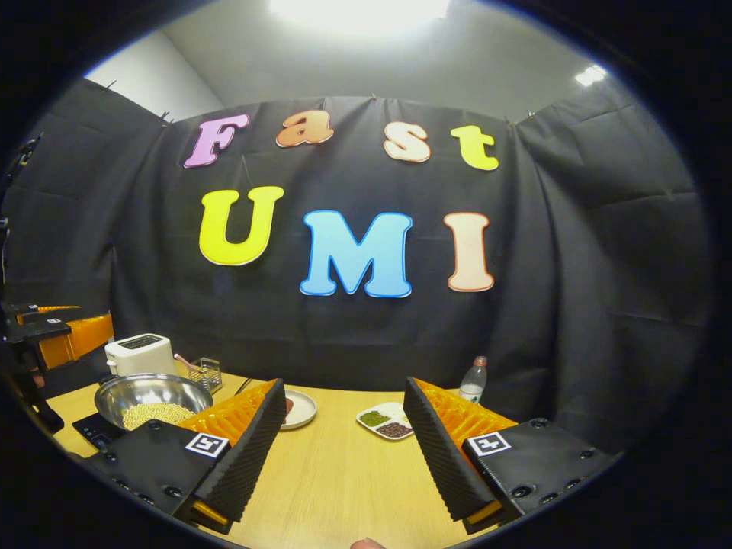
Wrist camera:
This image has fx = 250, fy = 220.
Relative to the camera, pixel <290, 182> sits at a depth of 31 inches.
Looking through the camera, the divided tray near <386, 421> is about 20 inches away.
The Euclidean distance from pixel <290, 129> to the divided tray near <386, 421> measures 48 inches.
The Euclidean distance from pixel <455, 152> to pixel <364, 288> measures 29 inches.
